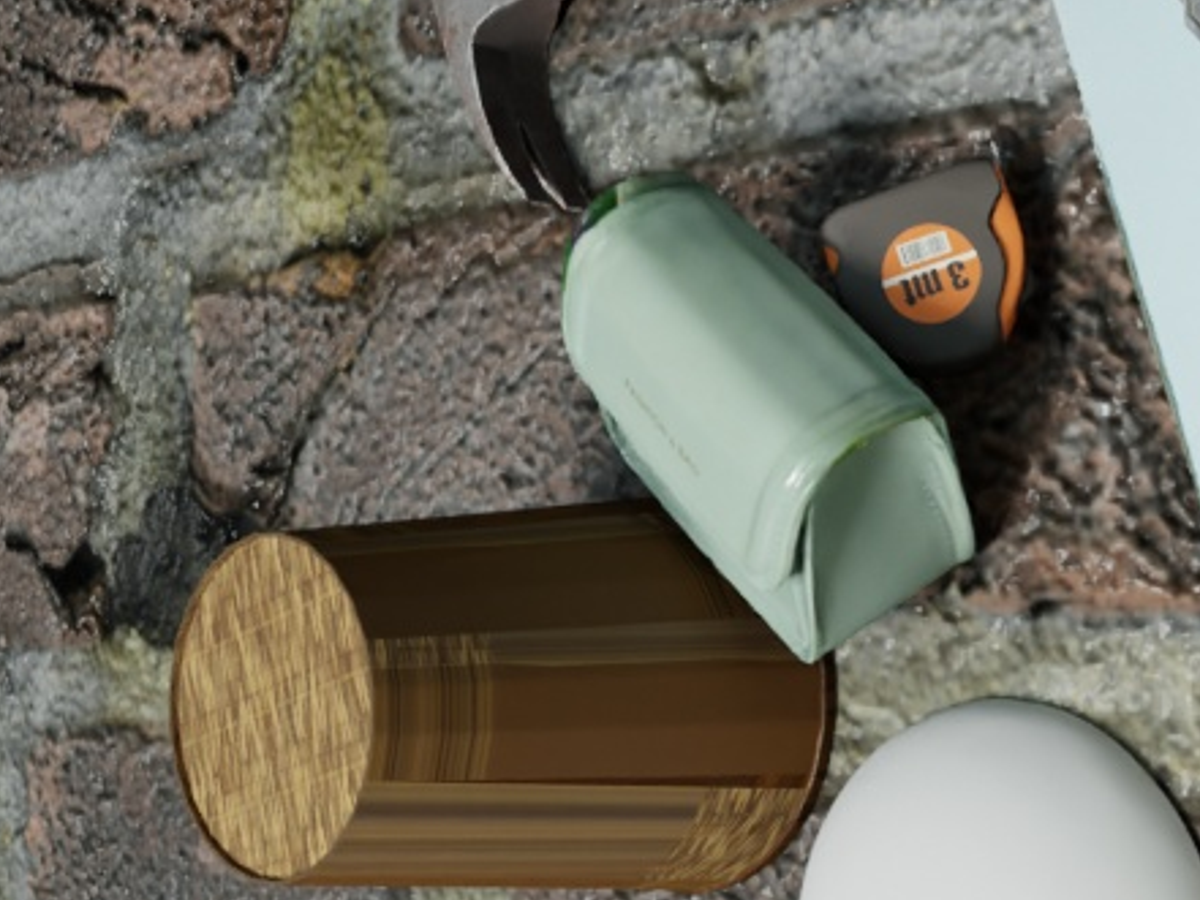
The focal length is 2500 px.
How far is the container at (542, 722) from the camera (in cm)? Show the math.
Opposite edges: (169, 701), (835, 701)
Physical size ≈ 20.4 cm
Size in pixels = 835 - 169 = 666 px
Distance from the camera = focal length × physical size / size in pixels = 2500 × 20.4 / 666 = 76.6 cm
